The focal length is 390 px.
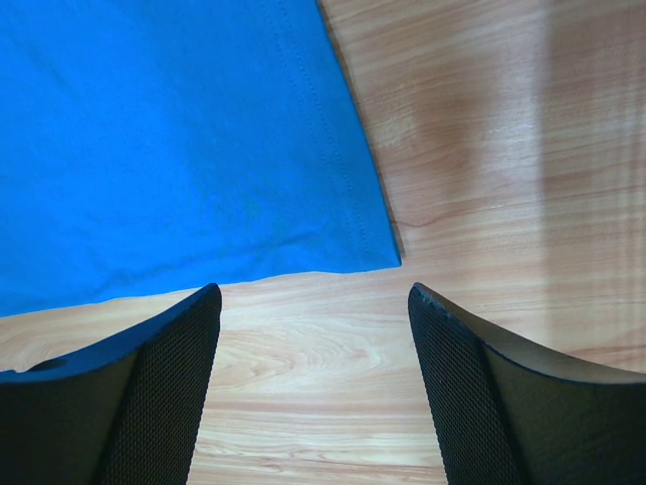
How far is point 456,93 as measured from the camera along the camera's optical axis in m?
0.155

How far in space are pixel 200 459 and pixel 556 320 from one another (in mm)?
301

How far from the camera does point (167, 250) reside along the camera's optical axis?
0.230m

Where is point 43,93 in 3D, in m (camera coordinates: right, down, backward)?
(-0.144, -0.077, -0.203)

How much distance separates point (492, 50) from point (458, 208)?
0.065 m

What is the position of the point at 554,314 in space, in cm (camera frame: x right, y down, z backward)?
(11.5, 3.6, -18.8)

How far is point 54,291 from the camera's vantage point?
0.900 ft

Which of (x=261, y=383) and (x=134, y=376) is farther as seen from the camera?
(x=261, y=383)

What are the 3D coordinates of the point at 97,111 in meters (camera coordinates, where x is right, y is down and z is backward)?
(-0.114, -0.066, -0.199)

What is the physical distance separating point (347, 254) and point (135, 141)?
125mm

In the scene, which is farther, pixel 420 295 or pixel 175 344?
pixel 420 295

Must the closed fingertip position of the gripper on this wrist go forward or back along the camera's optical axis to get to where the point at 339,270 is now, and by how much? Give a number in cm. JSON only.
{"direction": "forward", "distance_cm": 5.4}

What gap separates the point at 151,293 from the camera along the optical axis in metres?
0.251

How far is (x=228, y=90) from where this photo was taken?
0.177 meters

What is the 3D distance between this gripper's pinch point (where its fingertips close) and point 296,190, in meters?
0.063

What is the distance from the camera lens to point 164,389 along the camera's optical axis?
0.094 metres

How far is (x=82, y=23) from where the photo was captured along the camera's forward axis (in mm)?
180

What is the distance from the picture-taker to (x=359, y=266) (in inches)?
7.80

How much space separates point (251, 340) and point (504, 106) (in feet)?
0.624

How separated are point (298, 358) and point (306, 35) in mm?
181

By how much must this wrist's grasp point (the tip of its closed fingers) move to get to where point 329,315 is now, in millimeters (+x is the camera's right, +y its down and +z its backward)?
(7, 23, -75)

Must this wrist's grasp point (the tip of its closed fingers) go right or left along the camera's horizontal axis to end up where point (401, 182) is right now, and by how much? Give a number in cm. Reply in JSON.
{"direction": "right", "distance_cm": 3.9}

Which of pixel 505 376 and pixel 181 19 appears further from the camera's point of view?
pixel 181 19

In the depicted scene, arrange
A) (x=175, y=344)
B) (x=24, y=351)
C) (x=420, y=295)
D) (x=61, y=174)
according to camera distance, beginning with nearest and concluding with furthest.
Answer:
(x=175, y=344) → (x=420, y=295) → (x=61, y=174) → (x=24, y=351)

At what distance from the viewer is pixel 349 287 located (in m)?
0.212

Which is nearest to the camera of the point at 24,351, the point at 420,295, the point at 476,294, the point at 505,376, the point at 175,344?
the point at 505,376

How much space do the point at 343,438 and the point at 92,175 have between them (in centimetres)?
23.3
